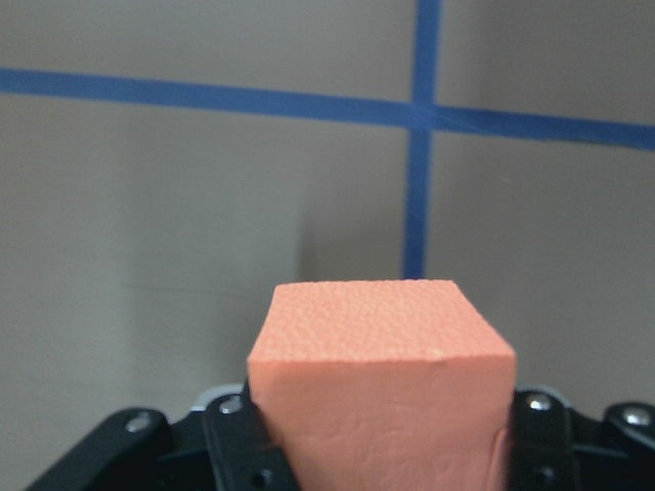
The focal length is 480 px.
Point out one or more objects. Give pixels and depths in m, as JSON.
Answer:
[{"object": "orange block", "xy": [378, 354], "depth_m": 0.111}]

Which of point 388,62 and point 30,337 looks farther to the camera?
point 30,337

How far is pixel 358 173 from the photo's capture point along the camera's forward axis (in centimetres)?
20.0

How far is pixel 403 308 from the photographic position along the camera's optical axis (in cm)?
13.5

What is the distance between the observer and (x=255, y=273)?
207 mm

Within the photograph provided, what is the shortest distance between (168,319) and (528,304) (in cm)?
15.7

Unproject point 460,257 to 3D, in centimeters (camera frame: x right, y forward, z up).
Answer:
(5.3, 20.3, -0.6)

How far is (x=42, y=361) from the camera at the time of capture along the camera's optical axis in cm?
21.7

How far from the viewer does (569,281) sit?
20.3cm

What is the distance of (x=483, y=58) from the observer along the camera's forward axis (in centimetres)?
19.2

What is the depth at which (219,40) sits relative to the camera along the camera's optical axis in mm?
194

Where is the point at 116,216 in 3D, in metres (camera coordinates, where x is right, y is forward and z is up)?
(-0.094, 0.205, 0.012)

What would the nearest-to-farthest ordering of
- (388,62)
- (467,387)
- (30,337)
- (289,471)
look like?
(289,471) < (467,387) < (388,62) < (30,337)

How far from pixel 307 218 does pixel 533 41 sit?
11.5cm

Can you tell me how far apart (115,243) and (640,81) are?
0.228 metres

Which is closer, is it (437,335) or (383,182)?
(437,335)

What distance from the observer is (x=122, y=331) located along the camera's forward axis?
0.699 feet

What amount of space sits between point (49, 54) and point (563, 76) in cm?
20.9
